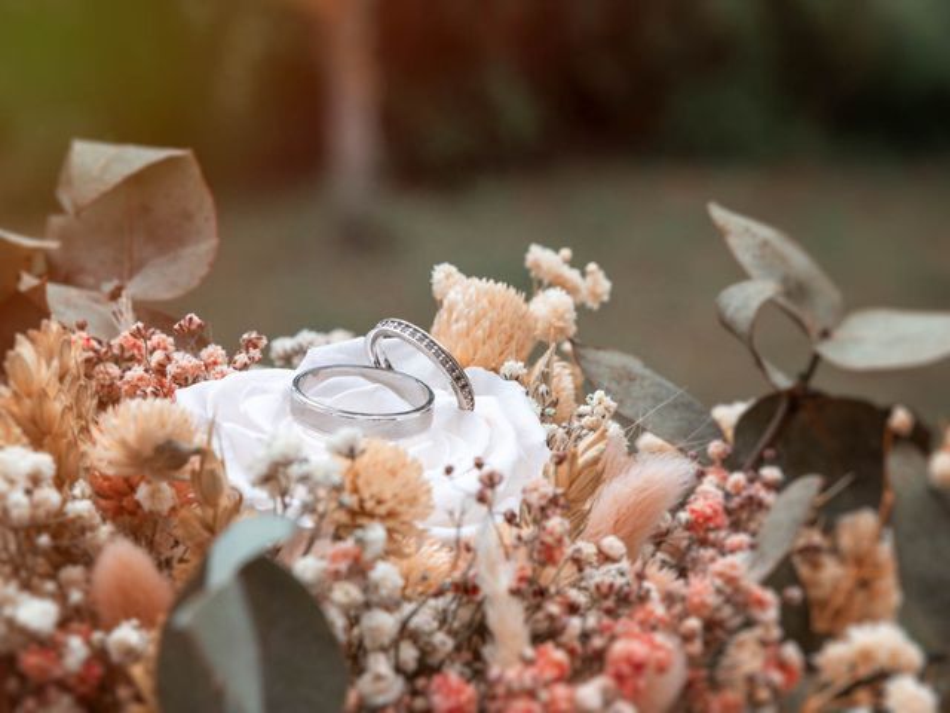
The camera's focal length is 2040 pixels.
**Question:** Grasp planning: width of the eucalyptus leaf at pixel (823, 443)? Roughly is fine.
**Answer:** 2 cm.

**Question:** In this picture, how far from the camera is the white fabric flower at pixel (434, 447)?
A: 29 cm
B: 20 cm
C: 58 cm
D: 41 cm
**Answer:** A

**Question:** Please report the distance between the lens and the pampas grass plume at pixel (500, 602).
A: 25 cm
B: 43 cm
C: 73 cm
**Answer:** A

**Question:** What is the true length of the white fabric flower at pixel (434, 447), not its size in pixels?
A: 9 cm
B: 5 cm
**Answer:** B

